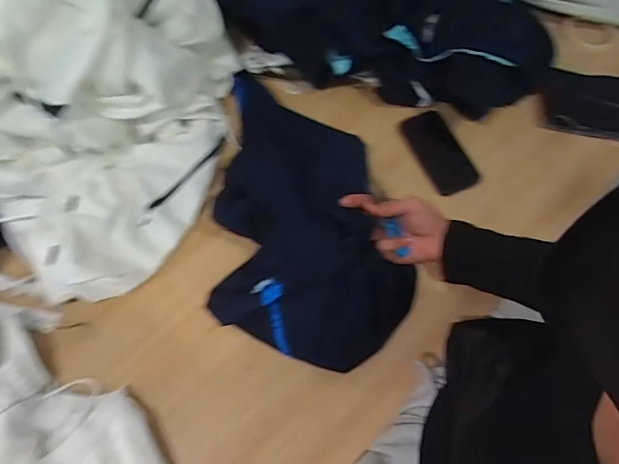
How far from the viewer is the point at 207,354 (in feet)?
1.943

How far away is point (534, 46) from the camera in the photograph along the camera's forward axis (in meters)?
0.744

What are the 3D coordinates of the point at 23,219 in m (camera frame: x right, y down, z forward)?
(-0.402, -0.017, 0.610)

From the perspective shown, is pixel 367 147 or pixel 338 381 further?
pixel 367 147

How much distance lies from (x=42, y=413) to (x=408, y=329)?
482 millimetres

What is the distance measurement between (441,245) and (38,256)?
0.559m

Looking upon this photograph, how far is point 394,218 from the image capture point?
2.016 ft

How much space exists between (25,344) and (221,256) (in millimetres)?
276

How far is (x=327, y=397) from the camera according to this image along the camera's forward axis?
1.884ft

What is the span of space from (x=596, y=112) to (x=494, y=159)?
0.682 ft

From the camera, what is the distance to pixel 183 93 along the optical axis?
2.188 ft

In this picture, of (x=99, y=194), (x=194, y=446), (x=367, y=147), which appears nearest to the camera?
(x=194, y=446)

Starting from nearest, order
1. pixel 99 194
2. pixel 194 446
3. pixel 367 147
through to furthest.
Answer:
pixel 194 446 < pixel 99 194 < pixel 367 147

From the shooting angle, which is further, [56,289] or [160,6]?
[160,6]

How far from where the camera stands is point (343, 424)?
0.564 metres

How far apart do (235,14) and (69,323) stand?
549 millimetres

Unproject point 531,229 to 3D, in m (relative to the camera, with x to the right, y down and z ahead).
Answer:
(0.341, -0.004, 0.678)

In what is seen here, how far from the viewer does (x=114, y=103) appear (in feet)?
2.059

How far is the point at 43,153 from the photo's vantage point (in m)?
0.602

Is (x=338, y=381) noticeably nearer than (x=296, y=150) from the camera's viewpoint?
Yes

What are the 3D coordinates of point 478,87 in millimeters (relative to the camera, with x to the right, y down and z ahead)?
(284, -243, 736)

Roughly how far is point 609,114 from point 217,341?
0.740 meters

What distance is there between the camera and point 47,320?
0.602 metres
